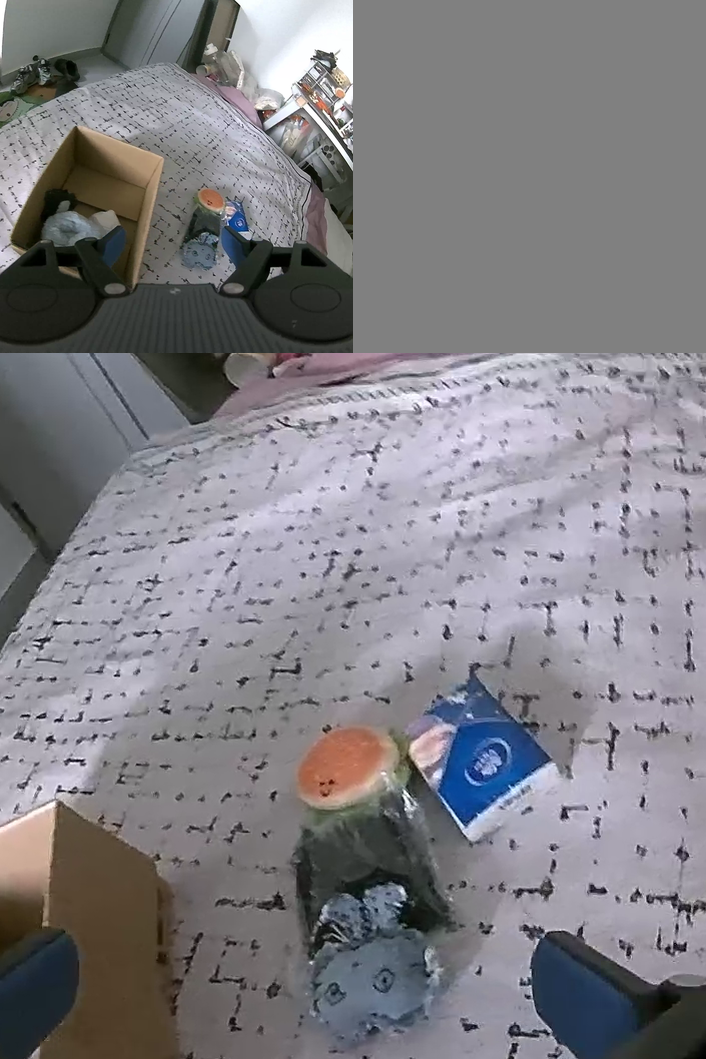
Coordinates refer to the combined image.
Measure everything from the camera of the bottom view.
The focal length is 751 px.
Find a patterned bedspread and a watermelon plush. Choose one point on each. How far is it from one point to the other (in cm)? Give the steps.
Patterned bedspread: pixel (631, 544), depth ≈ 40.8 cm
Watermelon plush: pixel (344, 768), depth ≈ 37.3 cm
Offset in the image plane ≈ 22.1 cm
Depth offset = 40.8 - 37.3 = 3.5 cm
Distance = √(offset in the image plane² + depth offset²) = √(22.1² + 3.5²) = 22.4 cm
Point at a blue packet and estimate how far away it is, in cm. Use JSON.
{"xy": [486, 761], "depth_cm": 34.2}
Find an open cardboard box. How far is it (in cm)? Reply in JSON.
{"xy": [111, 916], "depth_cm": 35.4}
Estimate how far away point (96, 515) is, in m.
0.765
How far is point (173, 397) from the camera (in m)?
0.890
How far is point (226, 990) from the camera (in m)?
0.367
